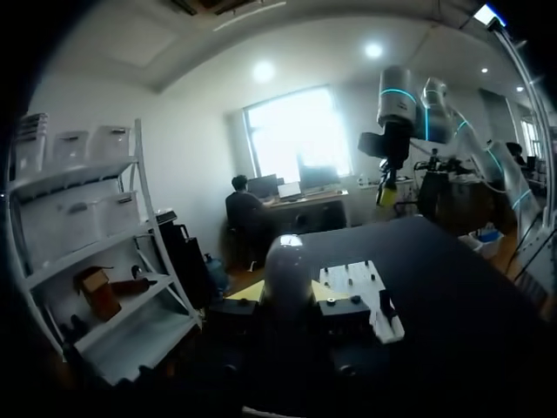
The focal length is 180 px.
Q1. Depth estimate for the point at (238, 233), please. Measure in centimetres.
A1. 223.8 cm

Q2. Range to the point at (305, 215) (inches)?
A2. 85.7 in

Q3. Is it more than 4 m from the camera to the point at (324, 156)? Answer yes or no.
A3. no

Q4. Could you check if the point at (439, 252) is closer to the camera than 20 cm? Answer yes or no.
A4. no

